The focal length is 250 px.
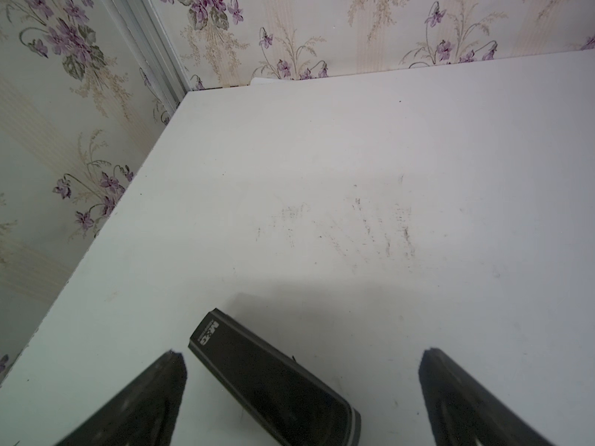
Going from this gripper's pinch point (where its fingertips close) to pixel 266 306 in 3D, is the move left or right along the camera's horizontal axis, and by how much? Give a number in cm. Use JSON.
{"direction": "left", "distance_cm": 2.5}

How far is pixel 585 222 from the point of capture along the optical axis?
181 millimetres

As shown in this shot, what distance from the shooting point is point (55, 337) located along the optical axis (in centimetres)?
20.8

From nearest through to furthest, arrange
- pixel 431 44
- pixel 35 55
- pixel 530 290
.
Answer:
pixel 530 290, pixel 35 55, pixel 431 44

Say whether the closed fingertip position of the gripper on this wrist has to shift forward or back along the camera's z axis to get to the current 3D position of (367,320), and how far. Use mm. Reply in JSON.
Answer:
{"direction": "forward", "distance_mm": 74}

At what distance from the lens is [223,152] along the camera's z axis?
308 millimetres

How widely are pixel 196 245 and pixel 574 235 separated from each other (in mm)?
299

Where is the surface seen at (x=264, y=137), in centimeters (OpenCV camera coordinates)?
(-4.1, -9.9, 31.0)

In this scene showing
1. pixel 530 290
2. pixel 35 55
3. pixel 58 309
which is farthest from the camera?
pixel 35 55

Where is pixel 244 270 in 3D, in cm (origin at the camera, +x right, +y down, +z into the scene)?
(-4.4, 3.6, 21.0)

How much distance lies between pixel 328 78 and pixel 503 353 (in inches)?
14.15

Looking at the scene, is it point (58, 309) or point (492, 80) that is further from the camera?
point (492, 80)

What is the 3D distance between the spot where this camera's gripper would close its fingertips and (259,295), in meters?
0.104

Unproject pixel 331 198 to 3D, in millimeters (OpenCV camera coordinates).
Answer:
(33, -22, 237)

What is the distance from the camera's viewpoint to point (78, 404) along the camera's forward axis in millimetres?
175

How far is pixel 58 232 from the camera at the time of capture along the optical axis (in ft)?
0.931

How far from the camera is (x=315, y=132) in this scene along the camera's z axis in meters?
0.299

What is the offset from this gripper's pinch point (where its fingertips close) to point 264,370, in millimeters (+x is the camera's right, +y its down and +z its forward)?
(-19, 21, 34)

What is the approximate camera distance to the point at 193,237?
0.241 metres

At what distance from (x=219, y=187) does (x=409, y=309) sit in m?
0.213

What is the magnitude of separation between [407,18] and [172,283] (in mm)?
422

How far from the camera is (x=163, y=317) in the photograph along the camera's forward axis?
200 millimetres

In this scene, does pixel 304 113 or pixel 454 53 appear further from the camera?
pixel 454 53

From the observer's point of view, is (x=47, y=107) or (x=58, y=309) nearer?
(x=58, y=309)

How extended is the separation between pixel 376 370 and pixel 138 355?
168mm

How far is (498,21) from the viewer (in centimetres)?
32.5

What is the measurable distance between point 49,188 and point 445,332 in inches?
15.50
